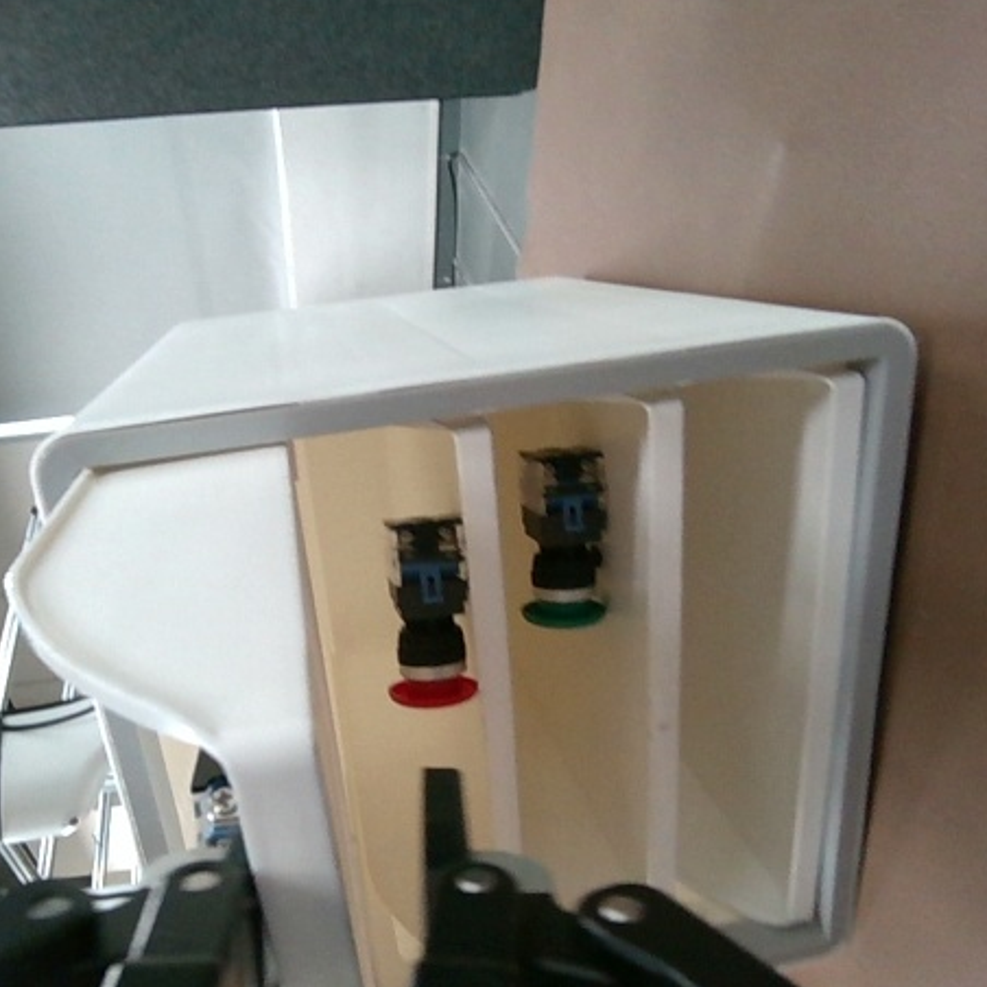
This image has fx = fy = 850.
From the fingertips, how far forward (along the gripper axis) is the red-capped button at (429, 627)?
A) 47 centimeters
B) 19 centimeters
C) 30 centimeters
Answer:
B
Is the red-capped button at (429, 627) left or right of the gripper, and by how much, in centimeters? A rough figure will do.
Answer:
Right 2 centimeters
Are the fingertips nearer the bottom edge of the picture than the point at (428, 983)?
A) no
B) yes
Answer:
A
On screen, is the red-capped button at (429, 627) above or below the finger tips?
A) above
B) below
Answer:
A
